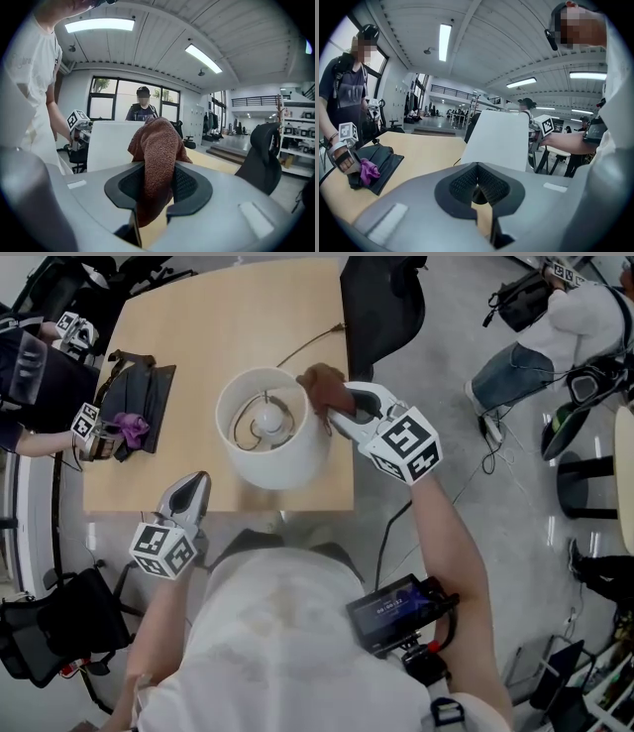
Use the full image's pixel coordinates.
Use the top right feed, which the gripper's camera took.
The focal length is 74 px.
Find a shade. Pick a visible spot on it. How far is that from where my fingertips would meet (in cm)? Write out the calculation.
Where the fingertips would meet: pixel (480, 159), depth ≈ 11.0 cm
Shade: pixel (498, 138), depth ≈ 17.8 cm
Ahead = object depth − fingertip depth = 17.8 − 11.0 = 6.8 cm
Right of the fingertips ≈ 4.8 cm
Down from the fingertips ≈ -2.1 cm
Total distance = √(ahead² + right² + down²) = √(6.8² + 4.8² + (-2.1)²) = 8.6 cm
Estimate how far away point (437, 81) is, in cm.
402.4
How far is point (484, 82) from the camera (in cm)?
346.4
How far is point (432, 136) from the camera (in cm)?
88.4
